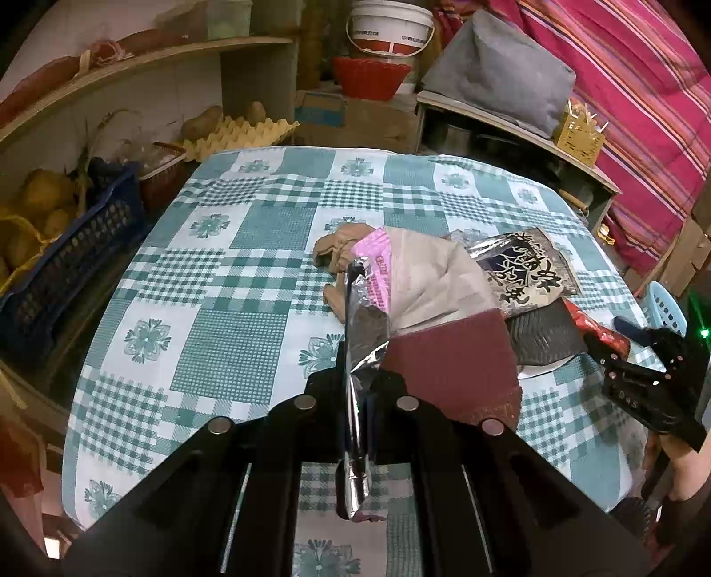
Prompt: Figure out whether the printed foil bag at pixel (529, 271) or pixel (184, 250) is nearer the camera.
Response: The printed foil bag at pixel (529, 271)

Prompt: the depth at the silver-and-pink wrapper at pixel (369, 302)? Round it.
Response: Roughly 4 in

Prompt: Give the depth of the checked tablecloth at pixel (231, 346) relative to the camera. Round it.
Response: Roughly 7 in

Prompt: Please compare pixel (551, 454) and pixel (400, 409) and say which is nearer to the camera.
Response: Pixel (400, 409)

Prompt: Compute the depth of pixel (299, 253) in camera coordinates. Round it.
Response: Roughly 10 in

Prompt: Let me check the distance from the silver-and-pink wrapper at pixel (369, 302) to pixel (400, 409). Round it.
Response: Roughly 2 in

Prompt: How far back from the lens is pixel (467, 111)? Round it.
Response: Roughly 25 in

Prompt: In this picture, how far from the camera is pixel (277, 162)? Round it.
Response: Roughly 15 in

